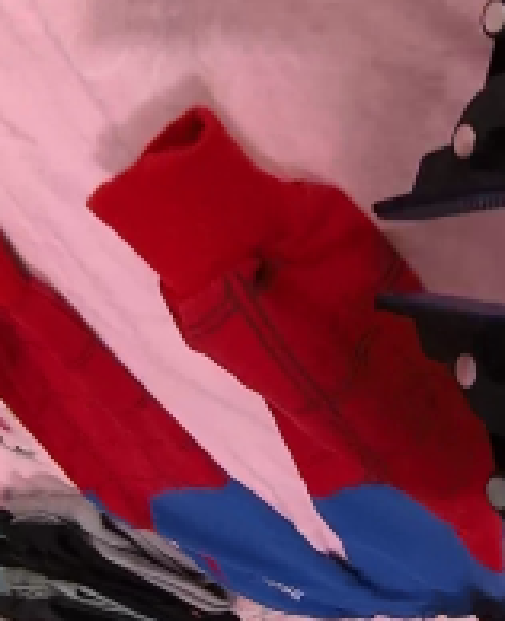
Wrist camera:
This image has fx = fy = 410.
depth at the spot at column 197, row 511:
31.6 cm.
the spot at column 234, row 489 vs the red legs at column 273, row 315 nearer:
The red legs at column 273, row 315.
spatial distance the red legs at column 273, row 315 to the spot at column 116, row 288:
10.0 cm.
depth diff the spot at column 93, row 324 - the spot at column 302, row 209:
9.2 cm.
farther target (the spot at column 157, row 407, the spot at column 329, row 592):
The spot at column 329, row 592.
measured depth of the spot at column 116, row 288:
19.8 cm.
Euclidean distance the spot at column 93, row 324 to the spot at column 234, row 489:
15.5 cm.
